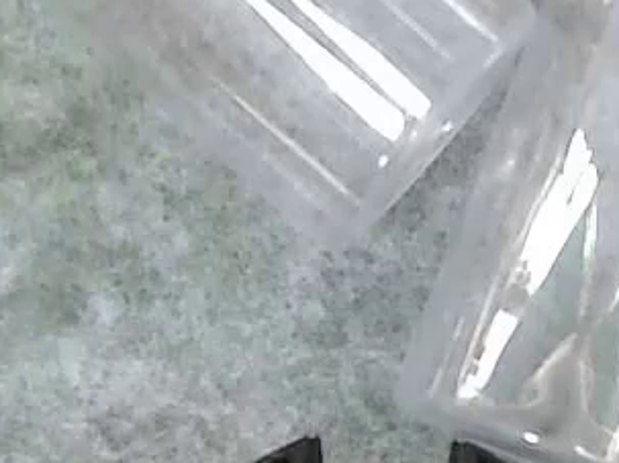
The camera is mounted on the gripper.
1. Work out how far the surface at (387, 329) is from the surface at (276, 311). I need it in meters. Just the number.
0.017
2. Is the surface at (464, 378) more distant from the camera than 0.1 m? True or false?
true
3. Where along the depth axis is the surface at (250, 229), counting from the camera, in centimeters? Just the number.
14.3
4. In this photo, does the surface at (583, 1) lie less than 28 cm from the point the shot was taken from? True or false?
true
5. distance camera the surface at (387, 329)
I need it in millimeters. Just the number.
140
